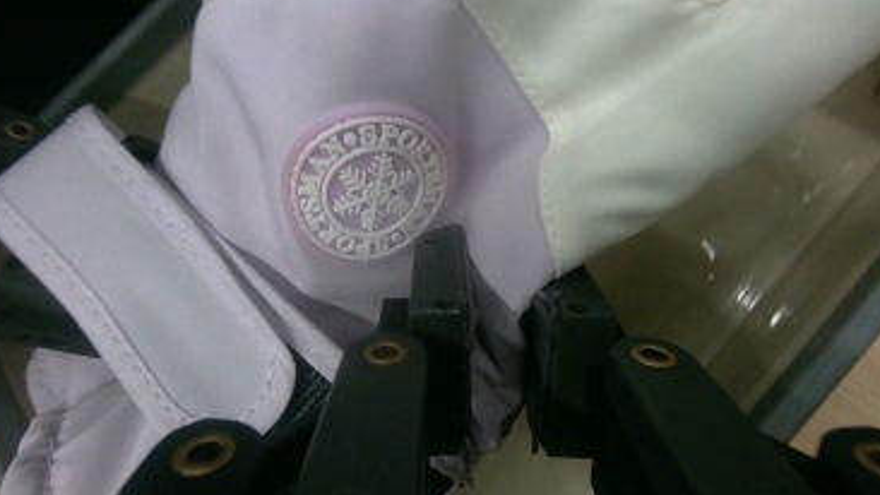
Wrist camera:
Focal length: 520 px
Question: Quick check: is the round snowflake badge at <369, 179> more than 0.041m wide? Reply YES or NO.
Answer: NO.

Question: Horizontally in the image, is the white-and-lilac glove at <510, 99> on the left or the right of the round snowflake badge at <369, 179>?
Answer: Right.

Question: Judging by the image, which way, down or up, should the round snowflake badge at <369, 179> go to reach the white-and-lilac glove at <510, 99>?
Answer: Up.

